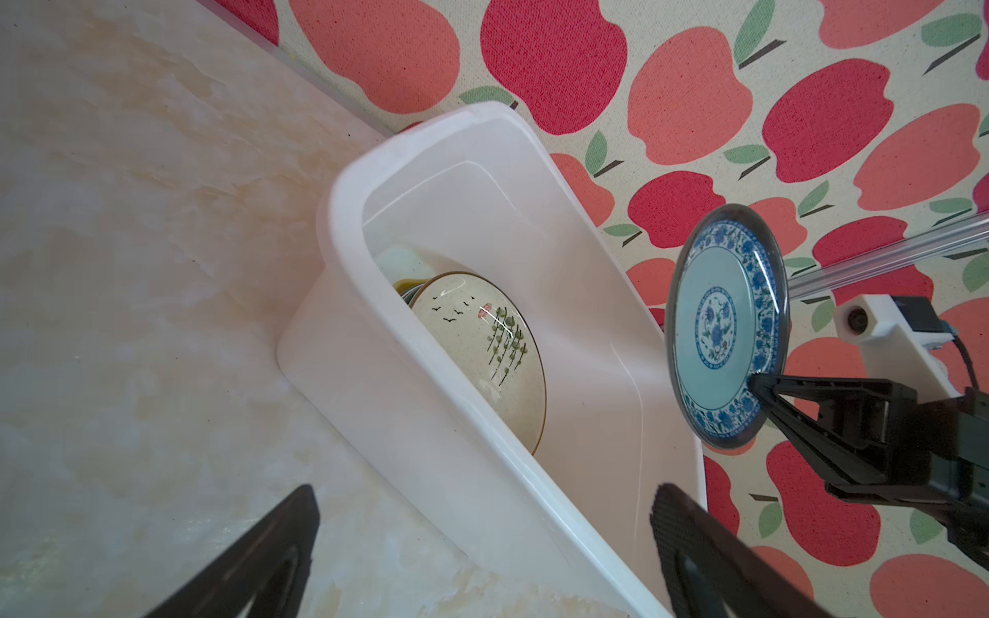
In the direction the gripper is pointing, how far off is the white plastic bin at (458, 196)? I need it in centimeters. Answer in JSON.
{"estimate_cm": 26.9}
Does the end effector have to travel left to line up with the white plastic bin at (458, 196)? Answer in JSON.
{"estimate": true}
